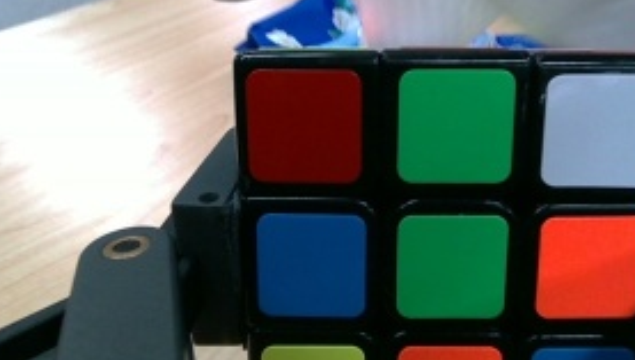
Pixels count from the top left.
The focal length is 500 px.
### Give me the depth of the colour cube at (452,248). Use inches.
about 3 in

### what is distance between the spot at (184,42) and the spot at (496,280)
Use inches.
about 15 in

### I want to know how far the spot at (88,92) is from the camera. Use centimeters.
about 36 cm

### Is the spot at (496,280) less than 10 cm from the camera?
yes

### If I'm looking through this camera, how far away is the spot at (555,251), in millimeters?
about 70 mm

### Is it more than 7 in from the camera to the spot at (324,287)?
no

